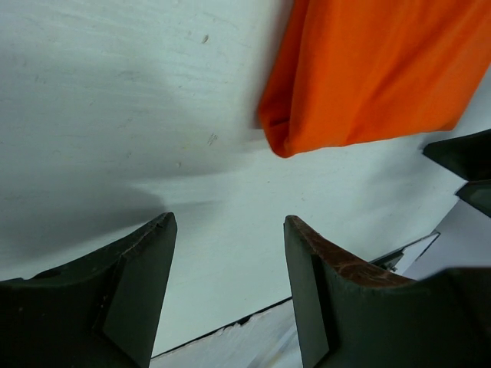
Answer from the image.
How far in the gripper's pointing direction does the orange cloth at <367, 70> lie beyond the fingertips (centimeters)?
6.9
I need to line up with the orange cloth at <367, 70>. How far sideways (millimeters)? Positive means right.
+74
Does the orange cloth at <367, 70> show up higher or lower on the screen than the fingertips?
higher
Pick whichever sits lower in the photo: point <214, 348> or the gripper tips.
point <214, 348>
